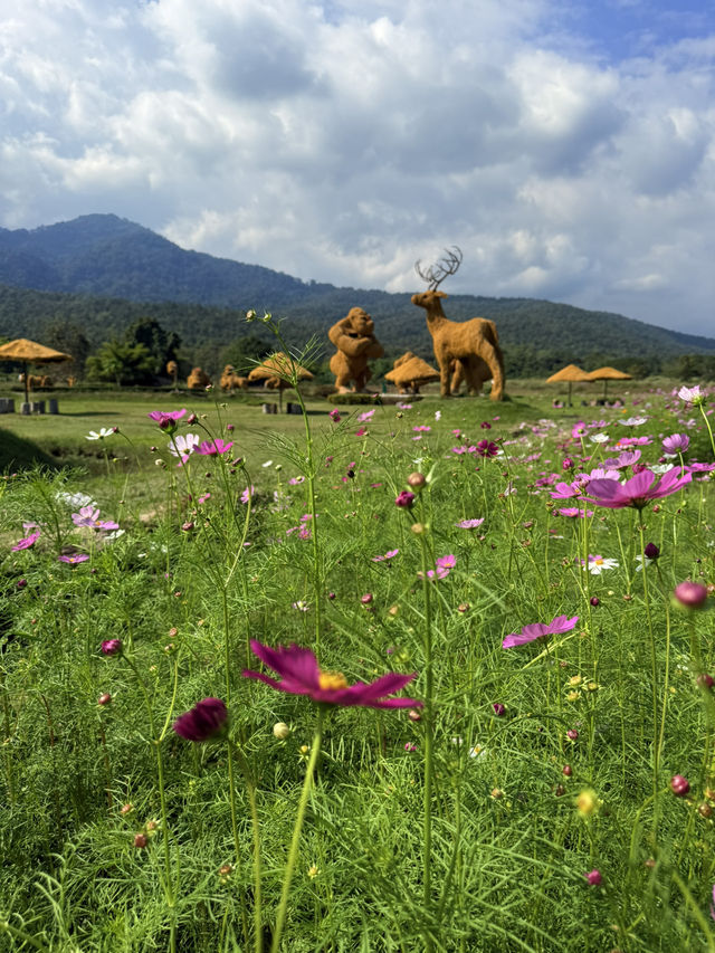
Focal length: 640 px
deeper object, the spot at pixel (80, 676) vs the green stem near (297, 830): spot at pixel (80, 676)
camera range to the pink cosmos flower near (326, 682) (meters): 0.284
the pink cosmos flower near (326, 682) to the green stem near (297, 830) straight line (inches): 2.3
